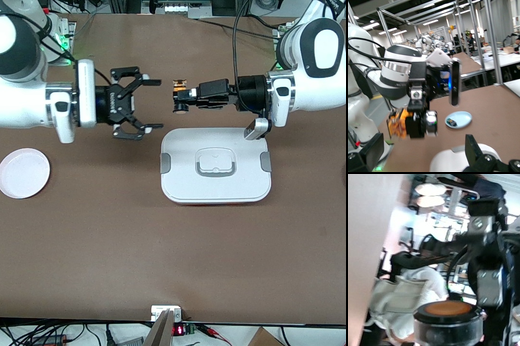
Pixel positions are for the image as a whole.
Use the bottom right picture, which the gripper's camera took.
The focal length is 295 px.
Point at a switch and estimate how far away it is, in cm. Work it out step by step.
Location: (447, 338)
Edges: (414, 325), (482, 325)
Apparent span = 482 - 414 = 68 px
Physical span ~ 3.6 cm
Distance = focal length * physical span / apparent span = 295 * 3.6 / 68 = 15.6 cm
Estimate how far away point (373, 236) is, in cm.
127.3
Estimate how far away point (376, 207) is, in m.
1.224
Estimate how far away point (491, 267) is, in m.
0.262
